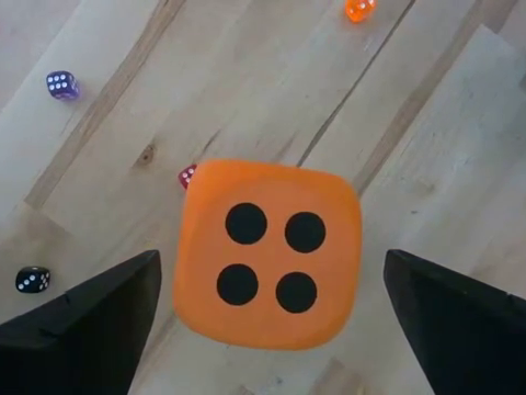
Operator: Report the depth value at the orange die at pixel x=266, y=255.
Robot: 147mm
